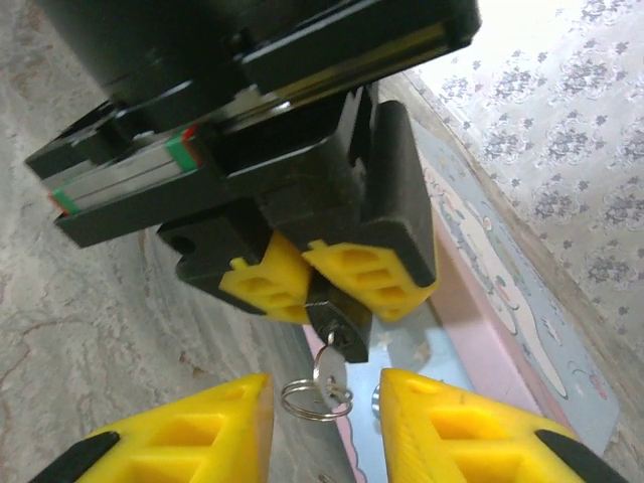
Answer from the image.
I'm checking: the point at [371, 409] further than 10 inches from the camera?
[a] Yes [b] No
b

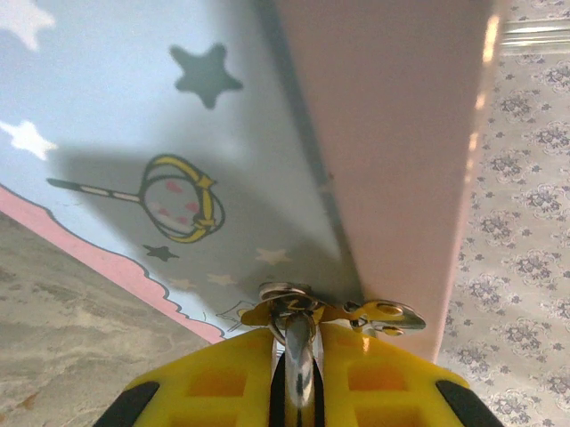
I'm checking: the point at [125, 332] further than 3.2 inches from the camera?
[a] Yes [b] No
a

